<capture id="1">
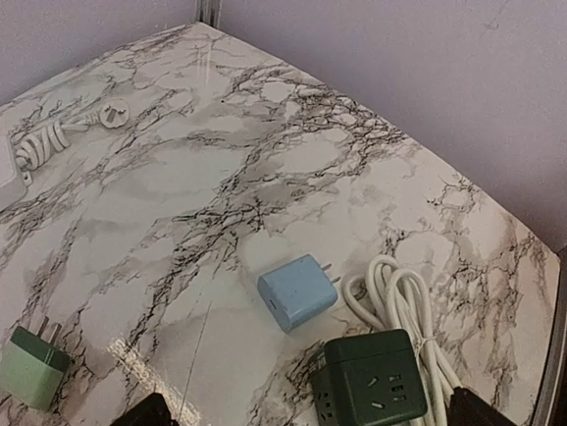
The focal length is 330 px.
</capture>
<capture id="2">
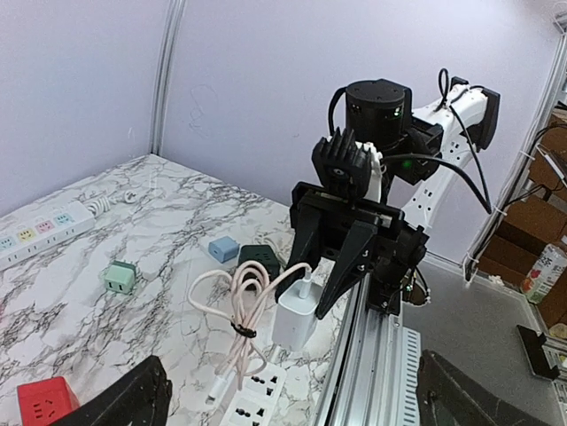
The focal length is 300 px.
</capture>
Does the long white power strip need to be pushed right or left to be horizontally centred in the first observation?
Right.

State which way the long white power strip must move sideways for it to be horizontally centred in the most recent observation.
Right.

